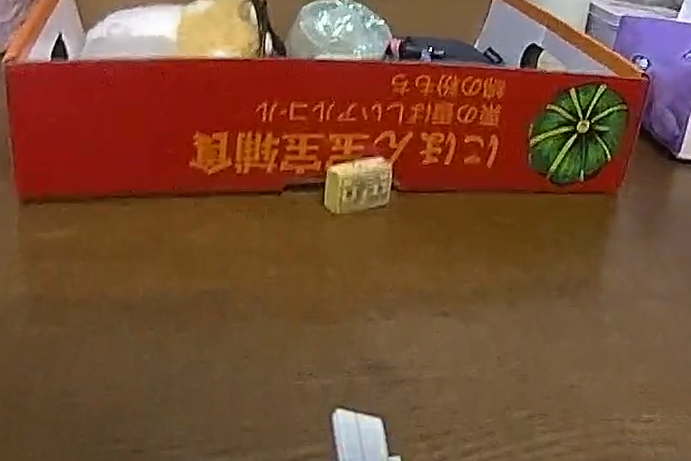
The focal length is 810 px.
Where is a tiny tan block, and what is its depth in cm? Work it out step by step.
Pixel: (358, 184)
Endpoints: (325, 190), (392, 179)
Size in the image = √((392 − 325)² + (190 − 179)²) = 68 px
Physical size ≈ 3.4 cm
Depth = focal length × physical size / size in the image = 810 × 3.4 / 68 = 40.5 cm
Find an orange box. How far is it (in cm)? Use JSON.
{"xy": [89, 125], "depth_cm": 34.9}
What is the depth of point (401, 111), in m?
0.38
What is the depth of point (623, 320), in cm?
32.6
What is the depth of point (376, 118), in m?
0.38
